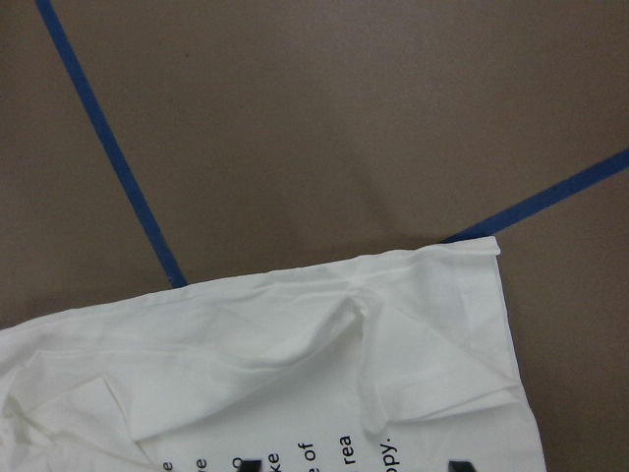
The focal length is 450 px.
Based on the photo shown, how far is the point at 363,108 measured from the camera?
0.908 ft

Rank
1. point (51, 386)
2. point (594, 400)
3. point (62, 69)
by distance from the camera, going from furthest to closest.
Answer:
point (62, 69) > point (51, 386) > point (594, 400)

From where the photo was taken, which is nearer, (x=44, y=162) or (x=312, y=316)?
(x=312, y=316)

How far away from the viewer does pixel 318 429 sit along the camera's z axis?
0.894ft

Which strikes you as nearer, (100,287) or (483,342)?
(483,342)

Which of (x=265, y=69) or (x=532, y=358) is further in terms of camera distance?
(x=265, y=69)

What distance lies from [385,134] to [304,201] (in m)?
0.064

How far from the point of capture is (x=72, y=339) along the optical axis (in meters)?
0.284

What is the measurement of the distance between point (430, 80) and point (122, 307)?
23.5cm

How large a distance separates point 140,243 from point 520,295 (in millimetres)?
236

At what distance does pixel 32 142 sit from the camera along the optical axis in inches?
12.07

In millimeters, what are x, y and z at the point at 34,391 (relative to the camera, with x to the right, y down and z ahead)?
(-176, 98, 283)

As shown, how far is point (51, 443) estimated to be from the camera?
27.6cm

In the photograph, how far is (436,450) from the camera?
26.2cm

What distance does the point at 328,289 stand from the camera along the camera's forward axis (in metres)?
0.274

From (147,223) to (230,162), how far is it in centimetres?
6.7

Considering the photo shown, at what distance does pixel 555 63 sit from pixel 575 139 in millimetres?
45

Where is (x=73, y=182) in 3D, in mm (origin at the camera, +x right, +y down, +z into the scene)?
(-161, -35, 302)

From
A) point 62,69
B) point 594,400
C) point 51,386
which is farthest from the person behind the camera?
point 62,69

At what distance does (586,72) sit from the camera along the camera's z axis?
0.260 meters

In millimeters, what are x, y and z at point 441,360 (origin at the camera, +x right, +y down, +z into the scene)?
(73, 73, 263)

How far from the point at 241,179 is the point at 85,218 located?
0.109 meters

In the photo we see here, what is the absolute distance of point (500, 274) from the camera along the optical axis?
0.264 m
